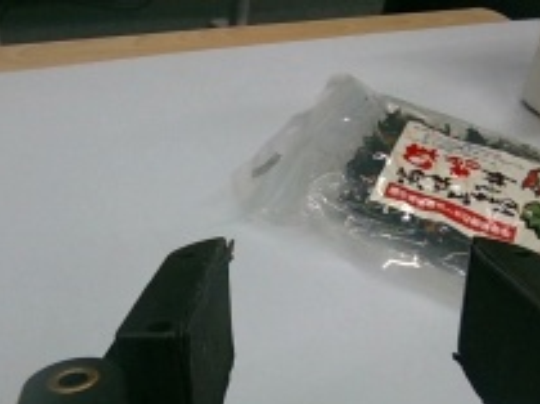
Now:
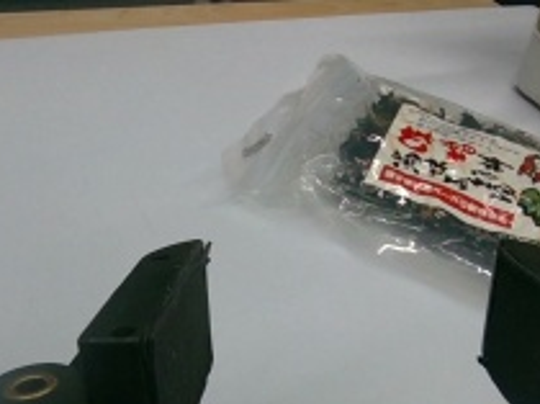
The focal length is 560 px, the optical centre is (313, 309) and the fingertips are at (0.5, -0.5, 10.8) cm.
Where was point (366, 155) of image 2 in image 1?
[371, 173]
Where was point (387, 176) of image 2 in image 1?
[391, 192]
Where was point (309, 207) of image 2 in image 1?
[316, 224]
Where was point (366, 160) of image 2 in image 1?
[371, 178]
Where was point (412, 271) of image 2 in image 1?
[416, 285]
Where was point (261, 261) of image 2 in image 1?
[270, 277]
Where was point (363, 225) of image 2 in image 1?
[369, 241]
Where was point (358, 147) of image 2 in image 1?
[364, 165]
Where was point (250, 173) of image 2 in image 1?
[259, 193]
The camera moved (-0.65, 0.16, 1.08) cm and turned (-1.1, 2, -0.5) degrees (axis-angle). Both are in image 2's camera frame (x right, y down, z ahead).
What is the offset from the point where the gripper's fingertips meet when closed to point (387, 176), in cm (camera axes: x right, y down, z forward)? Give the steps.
In image 1: (391, 192)
Lens distortion: small, but the parallax is too slight for a reliable depth
Depth by eye: about 31.9 cm
Right of the camera = (x - centre x) * depth / focal length = (387 - 313) * 31.9 / 560 = 4.2 cm
Down from the camera = (y - centre y) * depth / focal length = (176 - 309) * 31.9 / 560 = -7.6 cm
From the fingertips = (right, down, depth) - fingertips = (4.2, -7.6, 31.9) - (0.5, -0.5, 10.8) = (3.7, -7.1, 21.1) cm
Between the fingers? no
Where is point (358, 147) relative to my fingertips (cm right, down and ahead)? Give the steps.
In image 1: (364, 165)
Lens distortion: small
Corrected for the turn = (364, 165) rotated by (1.1, -2, 0.5) degrees = (346, 154)
Parallax in x = 346 - 358 = -12 px
Pixels from centre = 346 - 313 = 33 px
Depth = (focal length * move right - pixels from centre * move ahead) / parallax = (560 * (-0.65) - 33 * 1.08) / (-12) = (-364 - 35.64) / (-12) = -399.64 / (-12) = 33.3 cm
Right of the camera = (x - centre x) * depth / focal length = (358 - 313) * 33.3 / 560 = 2.7 cm
Down from the camera = (y - centre y) * depth / focal length = (147 - 309) * 33.3 / 560 = -9.6 cm
From the fingertips = (right, down, depth) - fingertips = (2.7, -9.6, 33.3) - (0.5, -0.5, 10.8) = (2.2, -9.1, 22.5) cm
Between the fingers? no
